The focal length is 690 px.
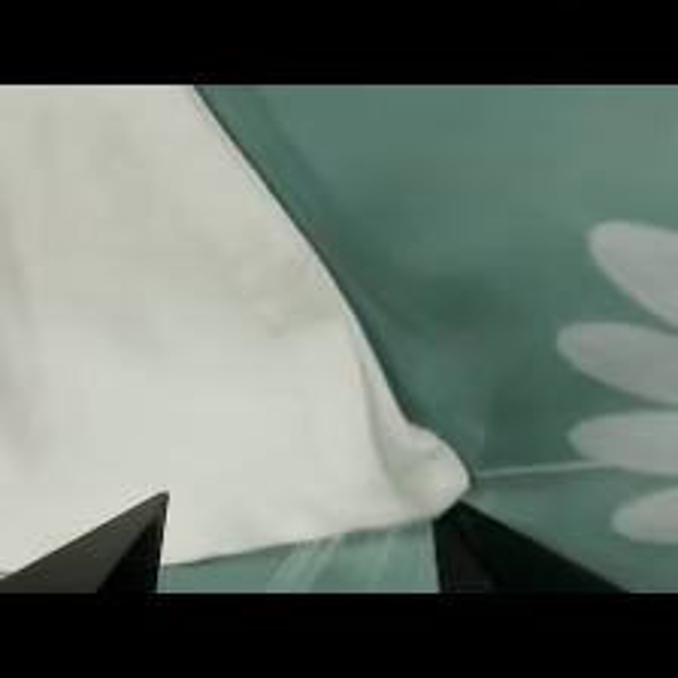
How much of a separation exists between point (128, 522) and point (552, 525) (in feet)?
0.343

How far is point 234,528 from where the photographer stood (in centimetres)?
24.4

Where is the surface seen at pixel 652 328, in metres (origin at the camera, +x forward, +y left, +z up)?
(0.132, -0.068, 0.009)

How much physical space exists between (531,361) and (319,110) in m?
0.069

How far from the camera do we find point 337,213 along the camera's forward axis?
151mm

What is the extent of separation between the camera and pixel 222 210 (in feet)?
0.542

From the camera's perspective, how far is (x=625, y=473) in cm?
15.4

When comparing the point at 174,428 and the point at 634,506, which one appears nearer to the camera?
the point at 634,506

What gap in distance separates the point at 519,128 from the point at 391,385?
0.225ft

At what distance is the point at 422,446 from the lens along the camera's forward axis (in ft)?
0.584

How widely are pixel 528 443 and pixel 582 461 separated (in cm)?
1.2

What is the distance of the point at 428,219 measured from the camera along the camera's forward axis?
0.465 ft

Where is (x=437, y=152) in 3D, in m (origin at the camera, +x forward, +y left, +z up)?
(0.133, -0.027, 0.043)

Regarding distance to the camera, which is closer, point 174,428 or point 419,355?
point 419,355

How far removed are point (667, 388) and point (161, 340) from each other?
0.431 ft

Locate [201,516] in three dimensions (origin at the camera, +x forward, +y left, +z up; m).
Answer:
(0.250, 0.034, -0.050)

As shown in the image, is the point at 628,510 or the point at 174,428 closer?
the point at 628,510

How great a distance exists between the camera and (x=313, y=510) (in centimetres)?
21.6

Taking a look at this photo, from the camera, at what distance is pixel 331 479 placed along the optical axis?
7.96 inches

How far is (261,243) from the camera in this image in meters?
0.165

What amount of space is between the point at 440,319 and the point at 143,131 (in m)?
0.082
